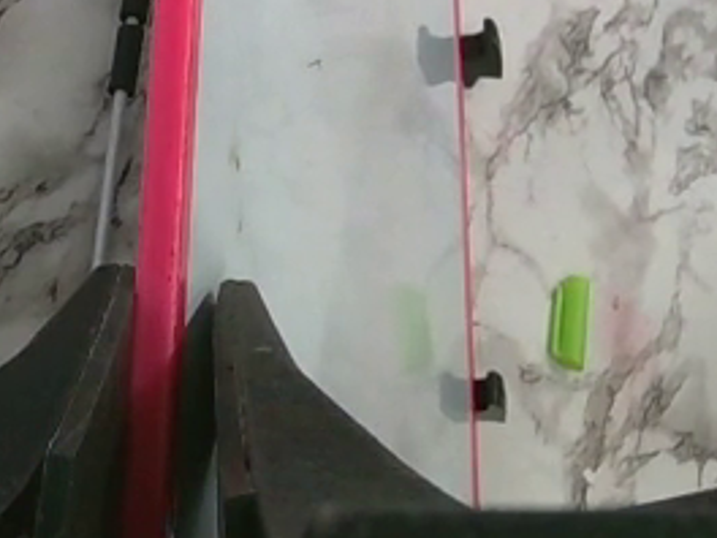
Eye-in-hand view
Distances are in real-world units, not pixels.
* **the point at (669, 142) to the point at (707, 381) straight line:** 12cm
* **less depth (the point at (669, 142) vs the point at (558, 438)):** the point at (558, 438)
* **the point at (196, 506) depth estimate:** 13cm
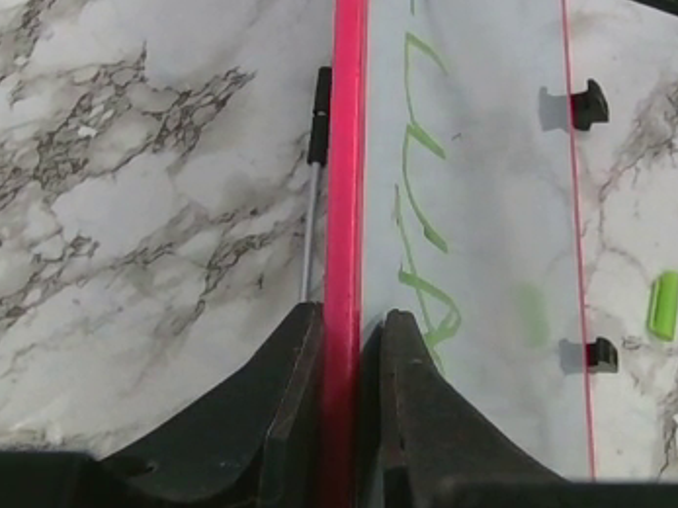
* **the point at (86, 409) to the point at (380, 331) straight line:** 24cm
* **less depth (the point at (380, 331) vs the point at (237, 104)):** the point at (380, 331)
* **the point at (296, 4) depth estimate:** 43cm
